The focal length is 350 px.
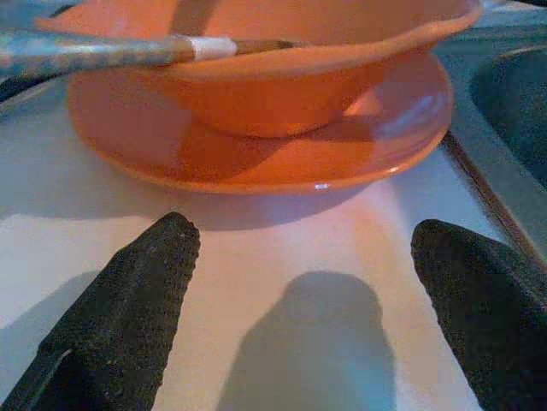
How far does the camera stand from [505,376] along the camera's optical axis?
0.064m

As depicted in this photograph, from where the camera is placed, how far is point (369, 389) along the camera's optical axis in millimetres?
95

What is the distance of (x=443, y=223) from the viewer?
3.56 inches

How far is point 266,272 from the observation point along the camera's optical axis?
4.90 inches

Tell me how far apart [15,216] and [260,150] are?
114 mm

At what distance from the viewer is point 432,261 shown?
0.300 ft

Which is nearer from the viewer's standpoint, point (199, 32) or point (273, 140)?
point (273, 140)

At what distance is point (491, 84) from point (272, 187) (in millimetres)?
210

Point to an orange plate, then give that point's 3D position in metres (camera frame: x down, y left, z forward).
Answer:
(255,163), at (-0.019, 0.008, 0.157)

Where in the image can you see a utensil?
[102,50]

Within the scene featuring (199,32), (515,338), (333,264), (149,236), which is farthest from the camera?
(199,32)

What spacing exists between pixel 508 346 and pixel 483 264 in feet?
0.053

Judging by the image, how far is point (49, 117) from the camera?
0.216 meters

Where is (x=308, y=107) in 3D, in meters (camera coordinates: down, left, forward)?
(-0.038, -0.014, 0.134)

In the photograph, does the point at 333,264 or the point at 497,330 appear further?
the point at 333,264

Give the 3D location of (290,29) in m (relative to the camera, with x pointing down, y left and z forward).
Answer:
(-0.113, -0.011, 0.220)

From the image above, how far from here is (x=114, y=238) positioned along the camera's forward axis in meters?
0.140

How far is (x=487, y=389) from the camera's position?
69 millimetres

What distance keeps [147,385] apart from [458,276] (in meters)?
0.072
